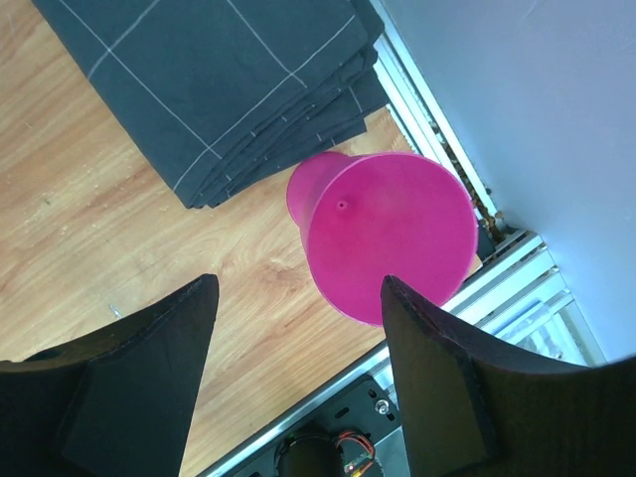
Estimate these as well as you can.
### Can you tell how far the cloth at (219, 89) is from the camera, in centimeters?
28.4 cm

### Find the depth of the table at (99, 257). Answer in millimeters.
320 mm

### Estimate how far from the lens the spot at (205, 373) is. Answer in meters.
0.358 m

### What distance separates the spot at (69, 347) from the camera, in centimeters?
8.1 cm

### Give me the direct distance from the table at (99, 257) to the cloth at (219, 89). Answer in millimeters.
170 mm

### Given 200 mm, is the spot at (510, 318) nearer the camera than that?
No

